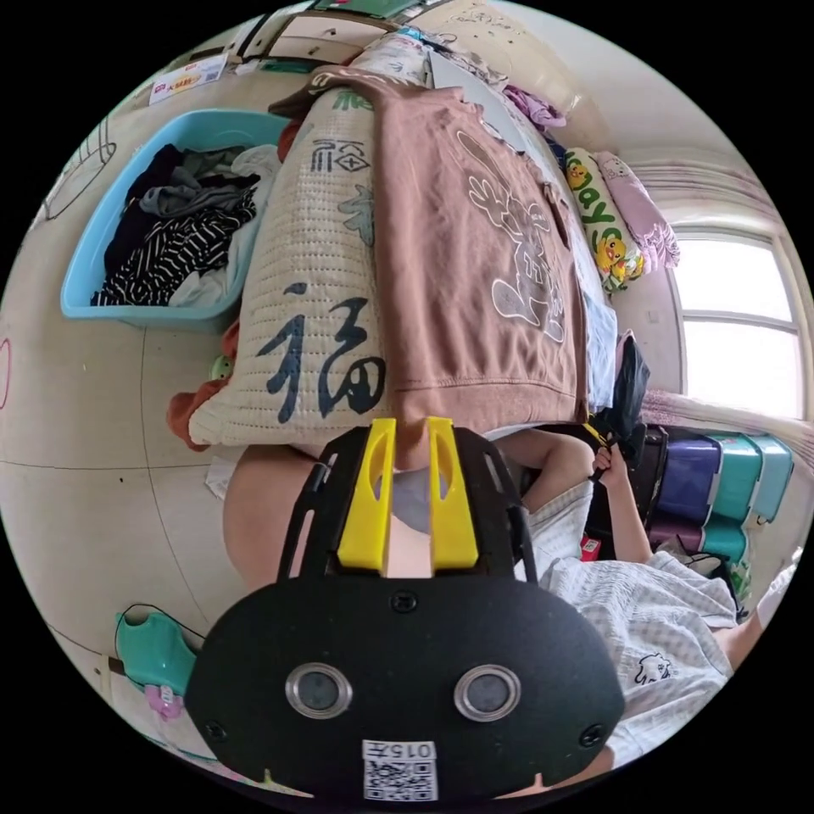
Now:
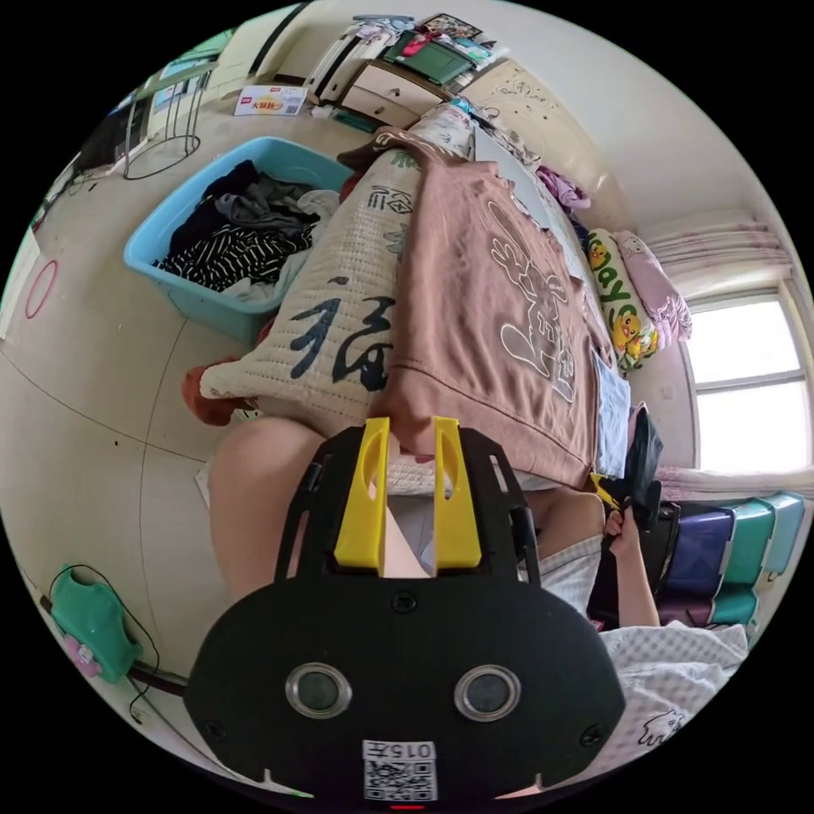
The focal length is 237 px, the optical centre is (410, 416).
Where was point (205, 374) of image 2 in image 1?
[191, 424]
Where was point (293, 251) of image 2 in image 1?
[238, 226]
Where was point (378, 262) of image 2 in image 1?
[338, 250]
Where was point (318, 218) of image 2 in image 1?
[258, 178]
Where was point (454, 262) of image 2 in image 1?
[432, 219]
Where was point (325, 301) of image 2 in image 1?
[287, 322]
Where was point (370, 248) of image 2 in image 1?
[324, 232]
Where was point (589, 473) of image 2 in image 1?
[580, 405]
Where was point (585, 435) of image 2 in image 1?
[575, 371]
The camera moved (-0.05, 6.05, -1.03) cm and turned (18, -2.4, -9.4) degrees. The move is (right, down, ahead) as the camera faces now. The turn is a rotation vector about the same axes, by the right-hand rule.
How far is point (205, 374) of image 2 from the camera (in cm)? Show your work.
Match in image 1: (191, 424)
Lens distortion: too large to triangulate
Estimated depth ≈ 16.1 cm
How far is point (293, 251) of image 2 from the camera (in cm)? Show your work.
Match in image 1: (238, 226)
Lens distortion: too large to triangulate
Estimated depth ≈ 36.7 cm
